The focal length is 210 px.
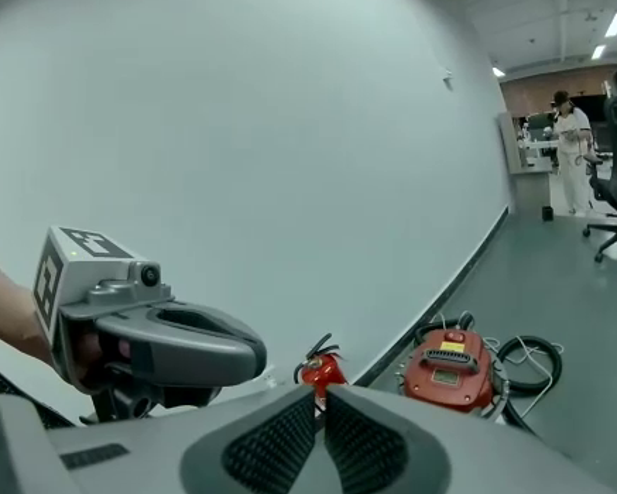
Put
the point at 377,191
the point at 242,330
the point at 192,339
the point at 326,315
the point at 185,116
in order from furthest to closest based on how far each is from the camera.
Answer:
the point at 377,191, the point at 326,315, the point at 185,116, the point at 242,330, the point at 192,339

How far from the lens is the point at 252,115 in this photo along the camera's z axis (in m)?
0.585

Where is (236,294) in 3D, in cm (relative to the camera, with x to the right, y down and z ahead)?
(-20.9, 13.2, 58.4)

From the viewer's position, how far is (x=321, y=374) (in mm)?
586

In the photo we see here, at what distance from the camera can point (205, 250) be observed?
54.3 cm

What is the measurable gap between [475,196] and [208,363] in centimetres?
177.5

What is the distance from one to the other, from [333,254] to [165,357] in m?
0.665

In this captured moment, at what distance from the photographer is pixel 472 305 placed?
1012mm

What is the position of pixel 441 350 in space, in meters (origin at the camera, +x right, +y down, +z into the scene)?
(0.318, 0.239, 0.411)

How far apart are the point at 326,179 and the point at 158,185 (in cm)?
49.7

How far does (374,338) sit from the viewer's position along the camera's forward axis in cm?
85.4

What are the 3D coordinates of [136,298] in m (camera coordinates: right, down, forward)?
(-0.133, 0.035, 0.135)

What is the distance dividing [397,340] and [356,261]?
0.505 m

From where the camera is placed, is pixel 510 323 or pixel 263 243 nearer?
pixel 263 243

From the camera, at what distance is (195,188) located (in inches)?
20.76

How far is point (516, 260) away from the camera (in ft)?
3.780

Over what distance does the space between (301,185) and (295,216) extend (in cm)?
10.1

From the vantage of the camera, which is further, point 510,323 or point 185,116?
point 510,323

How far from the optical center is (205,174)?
1.761 ft

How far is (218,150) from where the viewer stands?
1.801 ft

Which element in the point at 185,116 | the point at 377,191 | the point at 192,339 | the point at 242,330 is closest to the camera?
the point at 192,339

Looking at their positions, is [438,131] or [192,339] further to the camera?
[438,131]

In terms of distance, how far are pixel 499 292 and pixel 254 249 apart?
138.8cm
